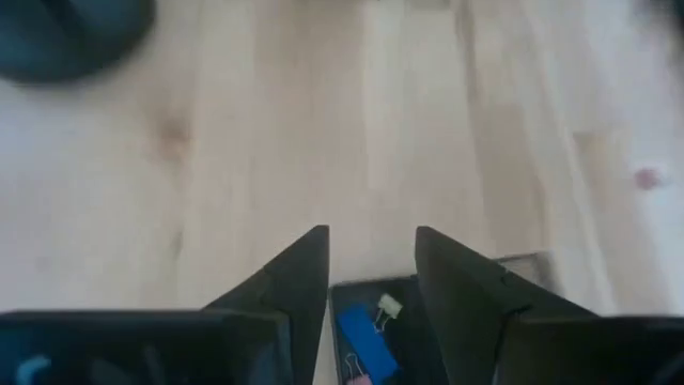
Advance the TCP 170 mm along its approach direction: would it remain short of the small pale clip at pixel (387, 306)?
nope
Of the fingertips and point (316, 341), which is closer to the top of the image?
the fingertips
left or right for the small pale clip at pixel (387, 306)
right
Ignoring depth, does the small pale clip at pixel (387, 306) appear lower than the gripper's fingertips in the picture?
yep
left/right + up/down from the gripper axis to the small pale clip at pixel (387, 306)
right 21 mm, down 103 mm
